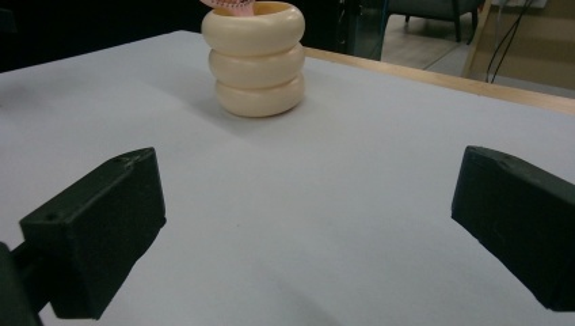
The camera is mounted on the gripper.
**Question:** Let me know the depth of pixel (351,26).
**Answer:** 1.51 meters

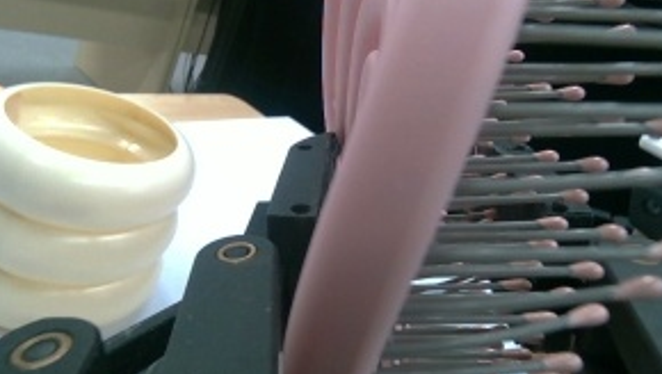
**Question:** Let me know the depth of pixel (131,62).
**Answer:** 1.86 meters

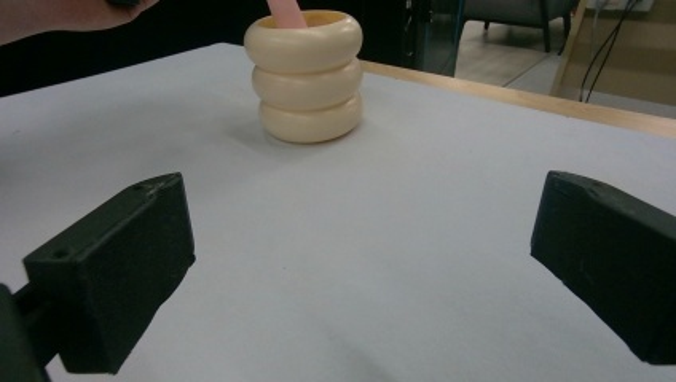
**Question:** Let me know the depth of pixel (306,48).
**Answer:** 0.27 meters

